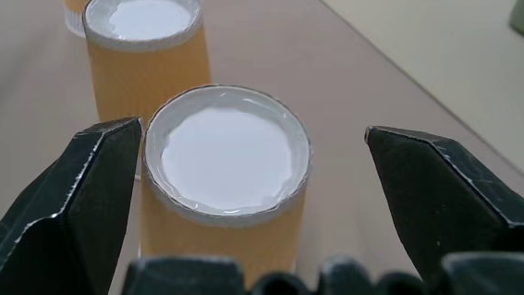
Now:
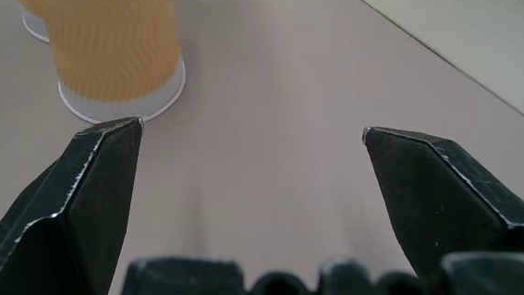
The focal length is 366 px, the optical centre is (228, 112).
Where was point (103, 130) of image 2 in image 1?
on the gripper
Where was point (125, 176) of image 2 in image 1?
on the gripper
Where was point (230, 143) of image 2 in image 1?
out of view
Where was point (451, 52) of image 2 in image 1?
out of view
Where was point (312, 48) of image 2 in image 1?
hidden
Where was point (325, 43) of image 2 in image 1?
hidden
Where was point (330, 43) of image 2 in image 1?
hidden
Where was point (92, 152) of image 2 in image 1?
on the gripper
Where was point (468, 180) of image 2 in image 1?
on the gripper
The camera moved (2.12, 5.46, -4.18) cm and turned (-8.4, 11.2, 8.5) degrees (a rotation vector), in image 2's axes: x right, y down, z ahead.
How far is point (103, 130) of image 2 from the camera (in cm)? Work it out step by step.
In image 1: it moves with the camera, so can't triangulate
Depth ≈ 8.0 cm
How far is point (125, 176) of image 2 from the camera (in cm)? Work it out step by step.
In image 1: it moves with the camera, so can't triangulate
Depth ≈ 8.6 cm
